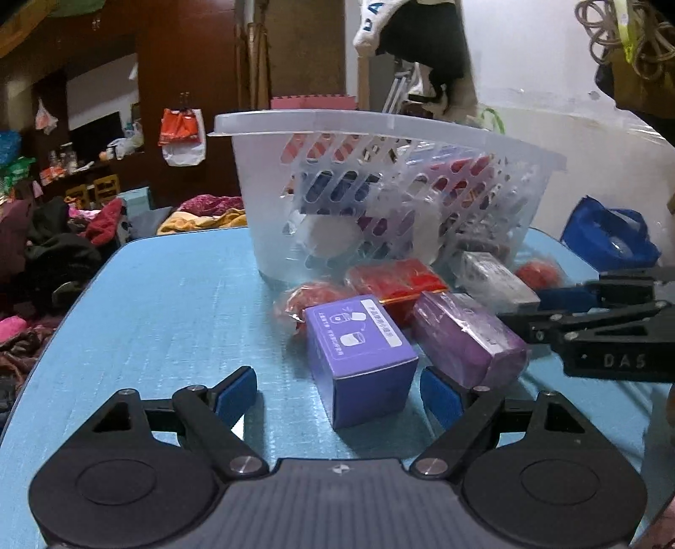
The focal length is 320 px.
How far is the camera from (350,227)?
222mm

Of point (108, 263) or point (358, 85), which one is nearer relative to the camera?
point (108, 263)

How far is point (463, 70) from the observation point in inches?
39.04

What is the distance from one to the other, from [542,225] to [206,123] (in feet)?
7.115

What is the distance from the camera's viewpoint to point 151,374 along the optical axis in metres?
0.161

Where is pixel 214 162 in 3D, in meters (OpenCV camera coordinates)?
(-0.917, -1.017, 2.032)

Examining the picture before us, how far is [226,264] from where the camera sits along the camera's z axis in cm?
27.1

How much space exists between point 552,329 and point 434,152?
13.4cm

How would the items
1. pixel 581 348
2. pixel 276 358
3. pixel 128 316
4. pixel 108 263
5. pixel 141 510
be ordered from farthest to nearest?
pixel 108 263, pixel 128 316, pixel 276 358, pixel 581 348, pixel 141 510

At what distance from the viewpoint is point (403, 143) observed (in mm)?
180

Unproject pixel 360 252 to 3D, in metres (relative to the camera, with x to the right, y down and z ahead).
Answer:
(0.017, -0.036, 0.236)

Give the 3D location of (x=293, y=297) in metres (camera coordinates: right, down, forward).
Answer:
(-0.027, -0.001, 0.189)

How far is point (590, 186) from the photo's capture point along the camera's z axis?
58.9cm

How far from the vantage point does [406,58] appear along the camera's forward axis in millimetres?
955

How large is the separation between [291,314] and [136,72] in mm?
2709

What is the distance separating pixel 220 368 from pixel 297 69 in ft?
9.262

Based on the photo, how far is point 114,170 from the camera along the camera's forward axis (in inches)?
73.30

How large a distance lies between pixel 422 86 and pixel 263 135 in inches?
53.03

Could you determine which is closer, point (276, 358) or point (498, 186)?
point (276, 358)

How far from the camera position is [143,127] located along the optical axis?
1753mm

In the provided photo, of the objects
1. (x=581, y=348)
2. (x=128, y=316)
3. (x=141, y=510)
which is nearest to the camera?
(x=141, y=510)

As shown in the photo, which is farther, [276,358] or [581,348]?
[276,358]

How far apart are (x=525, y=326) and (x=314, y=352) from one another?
0.369 ft
